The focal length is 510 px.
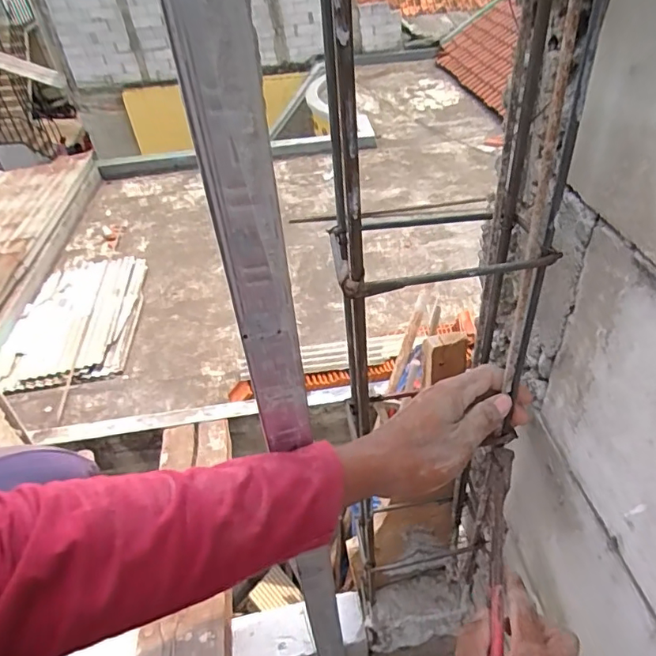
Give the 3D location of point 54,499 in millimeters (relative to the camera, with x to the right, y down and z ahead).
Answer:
(-157, 99, 316)

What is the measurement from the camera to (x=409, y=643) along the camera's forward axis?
0.778 m

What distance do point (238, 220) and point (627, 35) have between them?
225 millimetres

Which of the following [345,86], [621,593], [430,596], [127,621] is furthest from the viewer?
[430,596]

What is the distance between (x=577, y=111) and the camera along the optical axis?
10.75 inches

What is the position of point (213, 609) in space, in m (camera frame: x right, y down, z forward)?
(-0.161, 0.401, 0.762)

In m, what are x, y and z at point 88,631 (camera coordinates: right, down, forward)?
(-0.134, 0.171, 0.309)

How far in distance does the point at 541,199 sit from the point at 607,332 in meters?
0.096

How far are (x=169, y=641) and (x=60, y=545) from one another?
1.798 ft

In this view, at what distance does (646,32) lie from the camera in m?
0.238

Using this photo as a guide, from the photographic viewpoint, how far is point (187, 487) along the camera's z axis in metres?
0.346

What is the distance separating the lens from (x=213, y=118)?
0.238m

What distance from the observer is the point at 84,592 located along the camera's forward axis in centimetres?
29.9

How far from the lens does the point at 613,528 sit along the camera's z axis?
1.157ft

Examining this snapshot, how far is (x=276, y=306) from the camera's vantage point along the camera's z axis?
30.9 centimetres

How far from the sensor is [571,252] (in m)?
0.345

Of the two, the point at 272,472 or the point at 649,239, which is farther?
the point at 272,472

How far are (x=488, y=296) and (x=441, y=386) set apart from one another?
0.293 feet

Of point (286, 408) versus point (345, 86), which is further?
point (286, 408)

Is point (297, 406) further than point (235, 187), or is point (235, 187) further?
point (297, 406)

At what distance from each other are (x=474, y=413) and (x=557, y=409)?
67 mm

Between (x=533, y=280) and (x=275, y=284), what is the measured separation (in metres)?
0.183

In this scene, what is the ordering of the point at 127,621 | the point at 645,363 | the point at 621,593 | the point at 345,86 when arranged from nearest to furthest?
the point at 345,86, the point at 645,363, the point at 127,621, the point at 621,593
